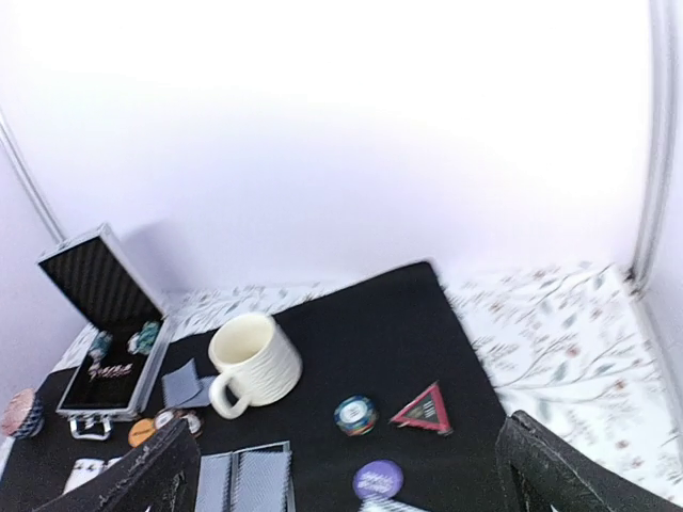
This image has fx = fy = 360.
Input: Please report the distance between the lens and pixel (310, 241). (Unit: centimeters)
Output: 57.9 cm
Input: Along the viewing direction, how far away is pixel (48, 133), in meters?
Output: 0.568 m
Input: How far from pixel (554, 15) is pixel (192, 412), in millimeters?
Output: 673 mm
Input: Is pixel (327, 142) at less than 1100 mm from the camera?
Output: Yes
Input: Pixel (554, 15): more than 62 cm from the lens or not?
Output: No
